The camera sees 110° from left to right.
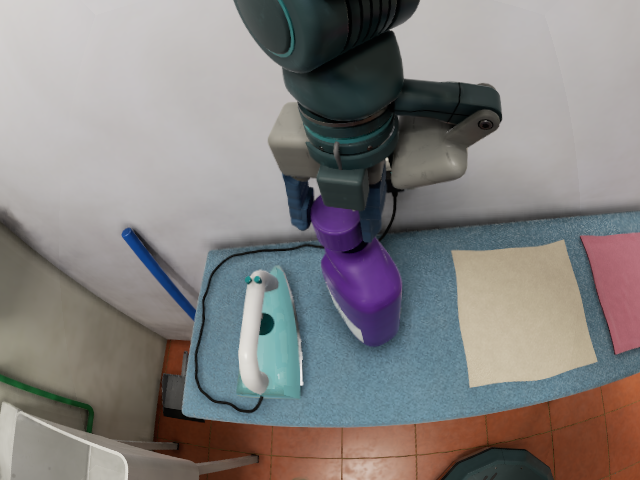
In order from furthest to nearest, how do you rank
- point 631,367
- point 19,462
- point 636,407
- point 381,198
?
point 636,407 > point 19,462 > point 631,367 > point 381,198

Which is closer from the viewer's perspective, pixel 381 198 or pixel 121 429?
pixel 381 198

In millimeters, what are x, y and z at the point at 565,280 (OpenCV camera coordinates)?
(515, 85, 562)

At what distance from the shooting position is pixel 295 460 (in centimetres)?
116.7

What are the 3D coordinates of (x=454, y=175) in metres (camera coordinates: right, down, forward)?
(0.087, -0.042, 0.200)

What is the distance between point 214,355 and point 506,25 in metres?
0.76

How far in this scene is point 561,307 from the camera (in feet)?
1.76

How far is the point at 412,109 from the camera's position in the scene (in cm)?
18.4

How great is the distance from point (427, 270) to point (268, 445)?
108.7 centimetres

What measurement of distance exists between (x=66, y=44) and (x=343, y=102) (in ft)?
1.58

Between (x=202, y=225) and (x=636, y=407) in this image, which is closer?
(x=202, y=225)

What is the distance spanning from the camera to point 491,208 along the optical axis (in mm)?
653

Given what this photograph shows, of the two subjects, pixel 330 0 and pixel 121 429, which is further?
pixel 121 429

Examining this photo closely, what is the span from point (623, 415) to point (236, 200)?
1.80 meters

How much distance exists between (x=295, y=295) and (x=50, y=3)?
0.69m

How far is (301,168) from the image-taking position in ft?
0.82

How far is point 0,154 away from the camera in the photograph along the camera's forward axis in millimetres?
491

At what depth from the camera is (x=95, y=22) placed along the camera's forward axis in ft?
1.04

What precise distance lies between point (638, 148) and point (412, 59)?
556 millimetres

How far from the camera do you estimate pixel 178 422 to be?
52.18 inches

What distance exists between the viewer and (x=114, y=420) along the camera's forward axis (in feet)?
3.54

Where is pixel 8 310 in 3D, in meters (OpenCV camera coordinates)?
(-0.986, 0.223, 0.707)

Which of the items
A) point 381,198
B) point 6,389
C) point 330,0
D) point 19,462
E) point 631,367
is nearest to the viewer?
point 330,0
